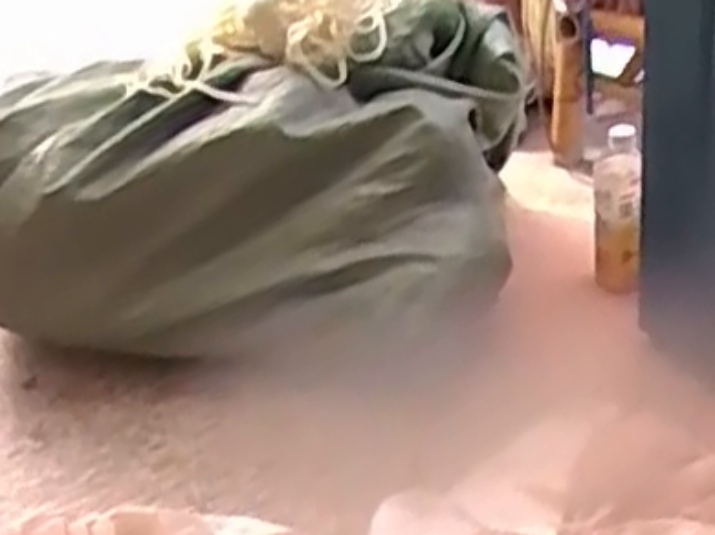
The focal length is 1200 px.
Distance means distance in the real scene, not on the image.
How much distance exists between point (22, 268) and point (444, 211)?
48.4 cm

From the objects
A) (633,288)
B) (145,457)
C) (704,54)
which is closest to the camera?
(704,54)

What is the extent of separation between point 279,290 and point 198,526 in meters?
0.337

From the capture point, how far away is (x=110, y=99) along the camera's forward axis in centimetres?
139.7

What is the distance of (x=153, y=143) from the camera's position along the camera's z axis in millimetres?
1332

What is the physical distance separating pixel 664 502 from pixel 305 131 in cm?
59.4

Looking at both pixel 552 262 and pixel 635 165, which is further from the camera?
pixel 552 262

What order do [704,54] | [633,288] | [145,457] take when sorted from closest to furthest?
[704,54]
[145,457]
[633,288]

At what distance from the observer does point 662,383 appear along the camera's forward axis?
127.5 centimetres

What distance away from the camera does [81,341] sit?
1377 mm

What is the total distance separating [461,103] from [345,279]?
256 mm

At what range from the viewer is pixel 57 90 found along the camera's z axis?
144.4cm

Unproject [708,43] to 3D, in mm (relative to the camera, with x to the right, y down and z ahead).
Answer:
(324, -207, 1111)

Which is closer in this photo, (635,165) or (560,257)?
(635,165)

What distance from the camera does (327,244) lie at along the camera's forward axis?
1.336 m

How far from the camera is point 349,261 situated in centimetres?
133.6

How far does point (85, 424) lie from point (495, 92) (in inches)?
24.33

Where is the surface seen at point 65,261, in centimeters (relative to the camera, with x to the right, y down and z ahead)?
(-32.4, -0.7, 133.8)

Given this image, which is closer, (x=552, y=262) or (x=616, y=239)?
(x=616, y=239)

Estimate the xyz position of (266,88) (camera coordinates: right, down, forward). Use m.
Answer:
(-0.103, -0.202, 1.372)

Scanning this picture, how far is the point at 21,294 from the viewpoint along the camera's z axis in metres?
1.377

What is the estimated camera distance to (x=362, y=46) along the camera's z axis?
4.536 ft

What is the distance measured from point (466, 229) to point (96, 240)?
409 millimetres
